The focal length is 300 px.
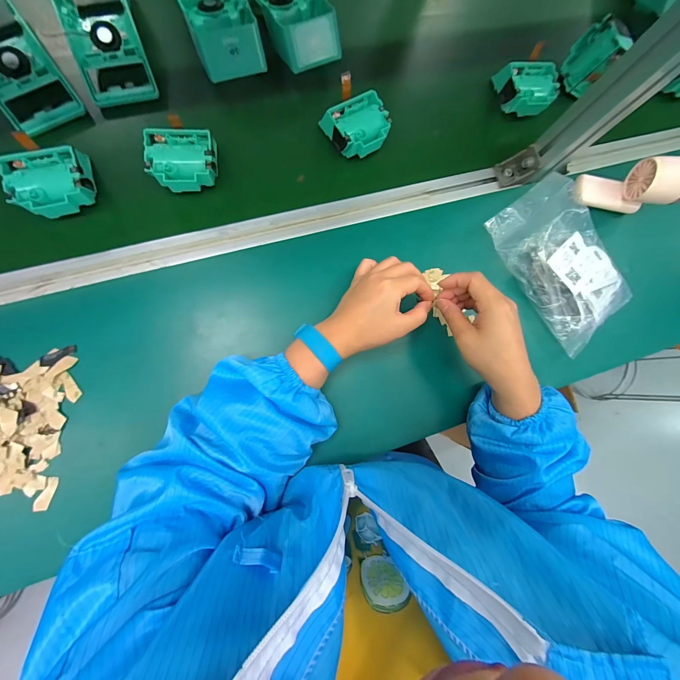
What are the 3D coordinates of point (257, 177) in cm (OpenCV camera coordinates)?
(-11.0, -21.6, 40.6)

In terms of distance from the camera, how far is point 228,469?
279mm

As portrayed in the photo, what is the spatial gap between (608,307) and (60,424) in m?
0.70

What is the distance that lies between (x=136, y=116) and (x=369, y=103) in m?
0.30

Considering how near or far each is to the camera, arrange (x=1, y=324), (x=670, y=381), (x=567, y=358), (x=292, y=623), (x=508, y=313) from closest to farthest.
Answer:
(x=292, y=623) < (x=508, y=313) < (x=1, y=324) < (x=567, y=358) < (x=670, y=381)

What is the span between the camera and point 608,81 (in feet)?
1.06

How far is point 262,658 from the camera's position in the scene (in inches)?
5.91

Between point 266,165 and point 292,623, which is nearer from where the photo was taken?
point 292,623

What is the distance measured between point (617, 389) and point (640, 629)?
136.4 cm

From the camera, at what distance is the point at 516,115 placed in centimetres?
46.1

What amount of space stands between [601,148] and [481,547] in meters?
0.59

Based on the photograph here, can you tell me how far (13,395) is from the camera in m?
0.33

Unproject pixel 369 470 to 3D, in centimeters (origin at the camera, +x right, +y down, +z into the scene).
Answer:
(2.8, 12.4, 28.9)

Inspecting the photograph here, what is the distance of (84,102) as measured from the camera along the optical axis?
38.2 centimetres

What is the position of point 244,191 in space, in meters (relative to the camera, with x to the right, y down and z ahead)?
(-0.127, -0.198, 0.405)

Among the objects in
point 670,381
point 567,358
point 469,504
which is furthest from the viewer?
point 670,381

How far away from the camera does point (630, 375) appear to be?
1.14 metres

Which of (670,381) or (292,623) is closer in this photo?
(292,623)

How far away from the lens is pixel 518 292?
0.43 metres

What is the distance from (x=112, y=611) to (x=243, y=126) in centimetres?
50.0

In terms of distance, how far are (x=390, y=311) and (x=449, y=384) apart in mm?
162

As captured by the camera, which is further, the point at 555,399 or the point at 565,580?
the point at 555,399

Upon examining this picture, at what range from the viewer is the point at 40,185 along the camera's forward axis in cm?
33.8
